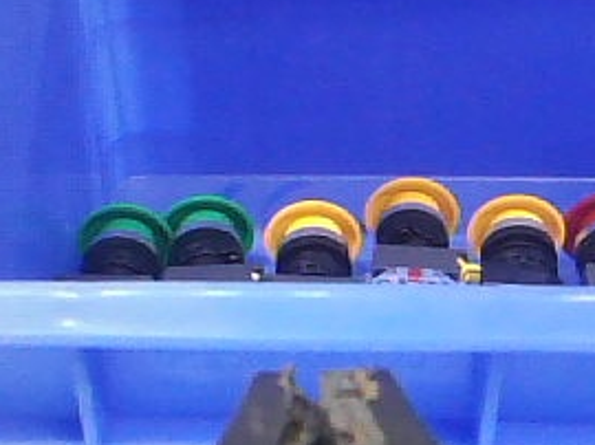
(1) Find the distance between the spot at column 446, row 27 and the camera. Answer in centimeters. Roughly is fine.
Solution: 46 cm.
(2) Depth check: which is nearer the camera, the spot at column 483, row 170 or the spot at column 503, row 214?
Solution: The spot at column 503, row 214.
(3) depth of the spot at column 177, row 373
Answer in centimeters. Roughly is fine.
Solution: 17 cm.
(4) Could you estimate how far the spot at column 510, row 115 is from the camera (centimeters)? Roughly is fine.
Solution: 49 cm.
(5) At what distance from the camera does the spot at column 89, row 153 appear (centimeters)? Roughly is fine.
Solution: 46 cm.
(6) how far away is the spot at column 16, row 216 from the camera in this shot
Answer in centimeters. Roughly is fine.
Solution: 36 cm.
